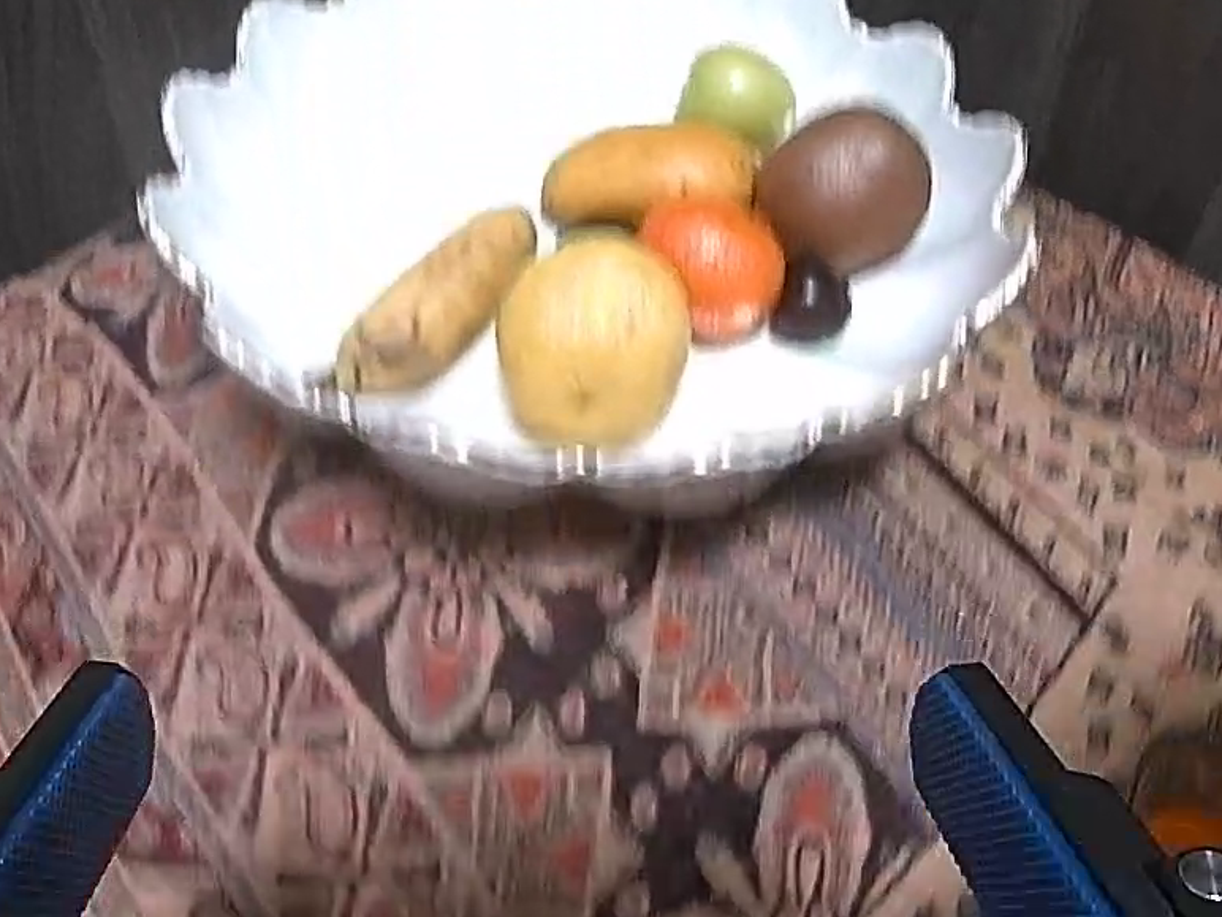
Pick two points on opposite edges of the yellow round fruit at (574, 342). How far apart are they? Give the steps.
True size ~ 5.1 cm
Opposite edges: (497, 342), (689, 342)
Apparent size = 689 - 497 = 192 px
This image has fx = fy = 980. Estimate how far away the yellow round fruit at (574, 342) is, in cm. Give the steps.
Depth = focal length * true size / apparent size = 980 * 5.1 / 192 = 26.0 cm
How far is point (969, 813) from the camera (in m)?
0.093
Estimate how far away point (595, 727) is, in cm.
23.6
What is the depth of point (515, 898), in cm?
20.7
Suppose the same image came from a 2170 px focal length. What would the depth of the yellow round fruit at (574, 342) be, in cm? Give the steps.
Depth = focal length * true size / apparent size = 2170 * 5.1 / 192 = 57.6 cm
